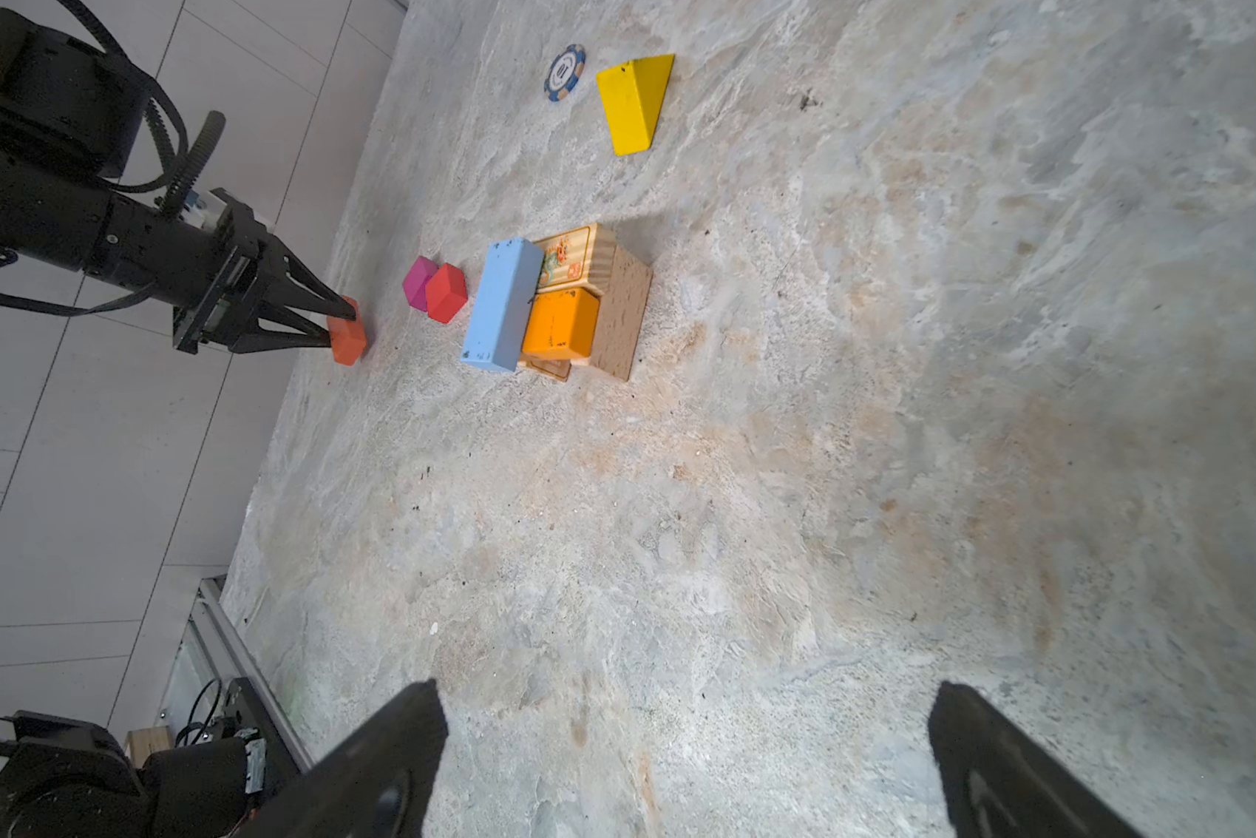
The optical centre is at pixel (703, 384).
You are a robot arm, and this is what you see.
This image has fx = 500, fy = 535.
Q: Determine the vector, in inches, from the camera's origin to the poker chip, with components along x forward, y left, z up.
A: (14.3, 3.3, 9.8)
